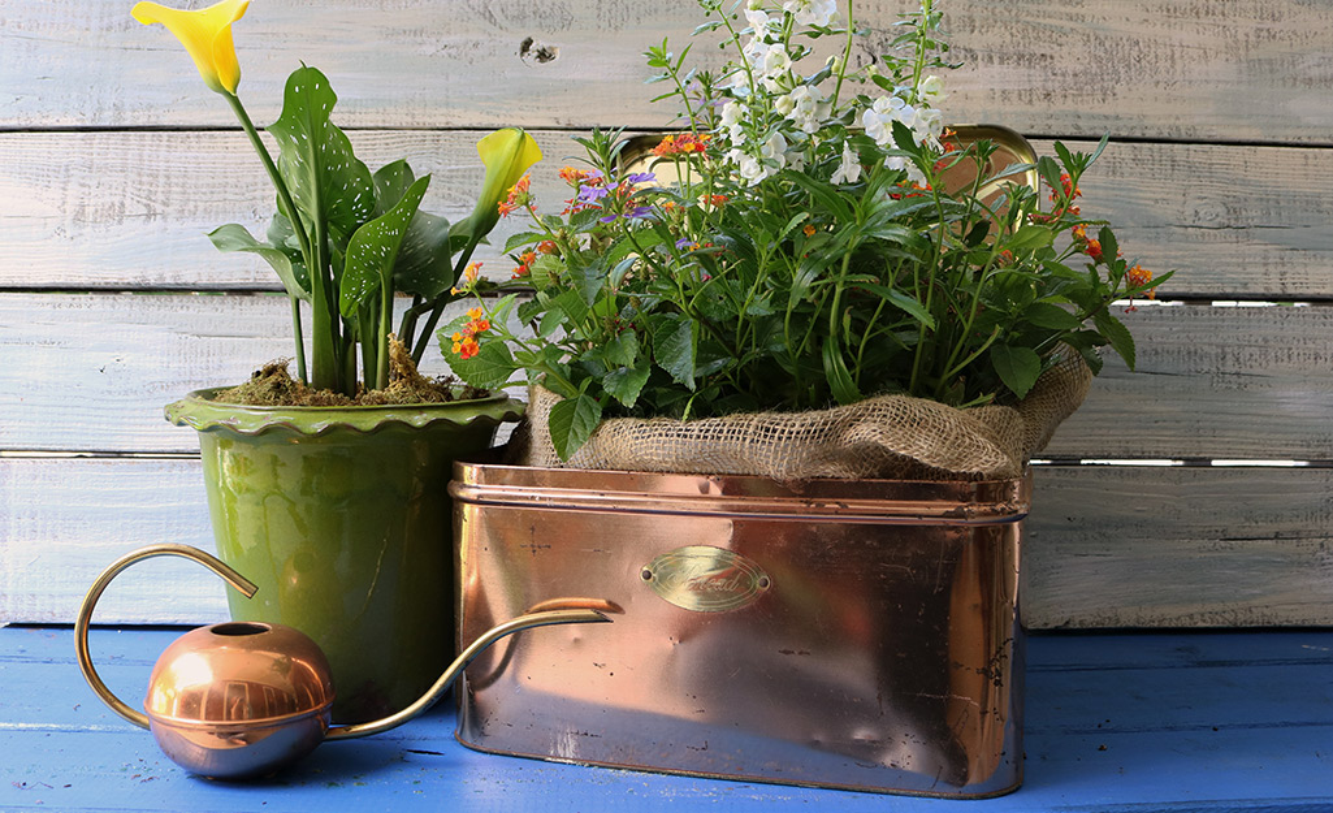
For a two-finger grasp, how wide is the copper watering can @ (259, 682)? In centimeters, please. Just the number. 11.4
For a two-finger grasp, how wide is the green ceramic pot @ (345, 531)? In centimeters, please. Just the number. 22.4
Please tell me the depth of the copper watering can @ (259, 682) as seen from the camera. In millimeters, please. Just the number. 738
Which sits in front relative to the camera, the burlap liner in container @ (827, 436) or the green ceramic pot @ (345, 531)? burlap liner in container
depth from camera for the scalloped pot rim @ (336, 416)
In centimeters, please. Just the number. 81.9
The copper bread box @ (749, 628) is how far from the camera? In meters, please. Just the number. 0.749
